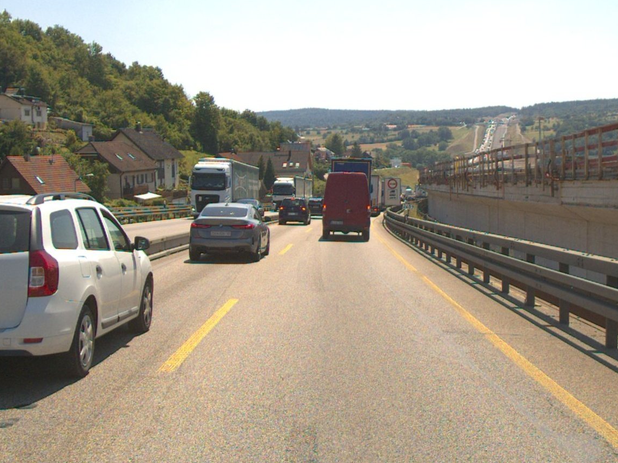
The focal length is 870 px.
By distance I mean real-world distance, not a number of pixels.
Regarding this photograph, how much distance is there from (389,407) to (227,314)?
565 cm

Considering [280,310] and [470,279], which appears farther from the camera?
[470,279]

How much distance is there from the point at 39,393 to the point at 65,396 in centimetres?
24

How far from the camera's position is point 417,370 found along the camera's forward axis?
8.19 metres

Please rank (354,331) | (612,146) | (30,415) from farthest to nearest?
(612,146) > (354,331) > (30,415)

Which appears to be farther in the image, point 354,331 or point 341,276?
point 341,276

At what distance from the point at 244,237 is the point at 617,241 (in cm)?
1356

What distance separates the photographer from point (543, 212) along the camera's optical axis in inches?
1443

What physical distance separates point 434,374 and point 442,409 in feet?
4.14

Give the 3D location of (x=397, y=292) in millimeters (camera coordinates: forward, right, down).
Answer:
(15288, 1554, 1018)

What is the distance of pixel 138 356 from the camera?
8740mm

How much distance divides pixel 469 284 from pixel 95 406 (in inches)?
453

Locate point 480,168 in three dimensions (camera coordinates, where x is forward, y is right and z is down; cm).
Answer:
(4673, 924, -321)

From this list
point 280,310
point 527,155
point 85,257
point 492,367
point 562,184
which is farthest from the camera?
point 527,155

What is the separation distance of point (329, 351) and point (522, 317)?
4213 millimetres

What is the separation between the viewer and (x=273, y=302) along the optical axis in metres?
13.4

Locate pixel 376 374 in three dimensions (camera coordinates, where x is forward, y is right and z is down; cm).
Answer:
(800, 62, 124)

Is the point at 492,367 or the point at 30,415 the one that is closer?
the point at 30,415

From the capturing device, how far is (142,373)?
7.91 meters

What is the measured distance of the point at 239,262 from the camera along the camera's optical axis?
2219 centimetres

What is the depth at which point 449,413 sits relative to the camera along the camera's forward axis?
6421mm

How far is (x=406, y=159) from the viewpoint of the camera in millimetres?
64997

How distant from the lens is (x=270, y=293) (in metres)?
14.8
